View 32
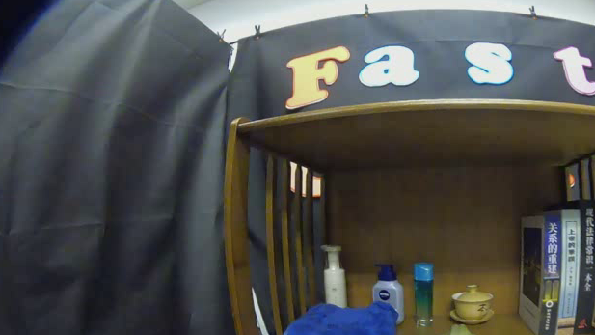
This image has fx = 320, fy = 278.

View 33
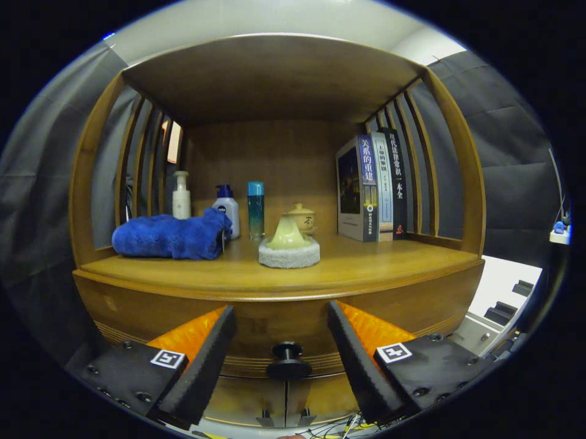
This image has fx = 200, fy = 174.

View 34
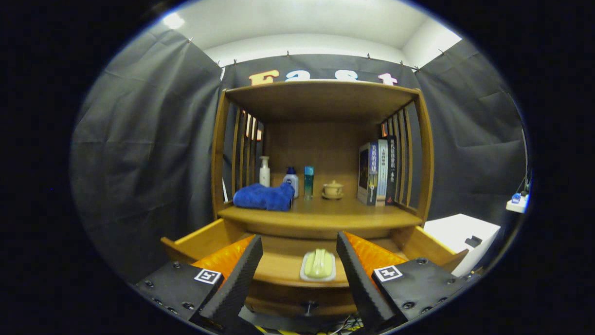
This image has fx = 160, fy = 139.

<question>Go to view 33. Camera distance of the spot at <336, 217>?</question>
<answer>22.0 in</answer>
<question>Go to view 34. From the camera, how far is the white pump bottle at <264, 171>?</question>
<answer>26.1 in</answer>
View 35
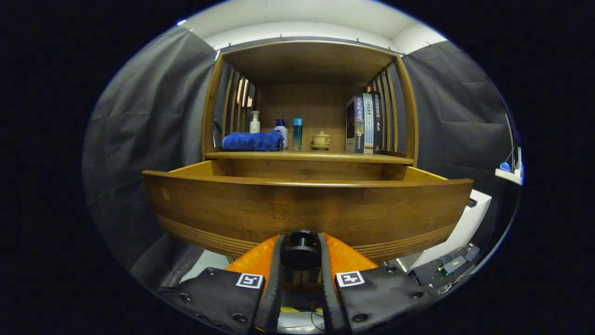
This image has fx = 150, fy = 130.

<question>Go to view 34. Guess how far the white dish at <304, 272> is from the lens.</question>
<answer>10.7 in</answer>
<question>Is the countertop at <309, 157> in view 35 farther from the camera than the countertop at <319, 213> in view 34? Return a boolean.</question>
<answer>false</answer>
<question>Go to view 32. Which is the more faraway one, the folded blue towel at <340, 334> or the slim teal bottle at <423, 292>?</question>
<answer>the slim teal bottle</answer>
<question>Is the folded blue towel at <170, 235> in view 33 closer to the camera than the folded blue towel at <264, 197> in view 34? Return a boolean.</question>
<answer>true</answer>
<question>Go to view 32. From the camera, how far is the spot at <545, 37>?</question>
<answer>42.8 in</answer>
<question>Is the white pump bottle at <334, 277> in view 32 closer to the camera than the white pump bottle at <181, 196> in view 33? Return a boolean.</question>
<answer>false</answer>
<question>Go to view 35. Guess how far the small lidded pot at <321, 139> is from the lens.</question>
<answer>23.7 in</answer>
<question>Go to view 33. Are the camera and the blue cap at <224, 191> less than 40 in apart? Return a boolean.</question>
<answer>true</answer>
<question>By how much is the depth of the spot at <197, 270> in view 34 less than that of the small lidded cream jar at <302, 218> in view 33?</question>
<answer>15.6 in</answer>
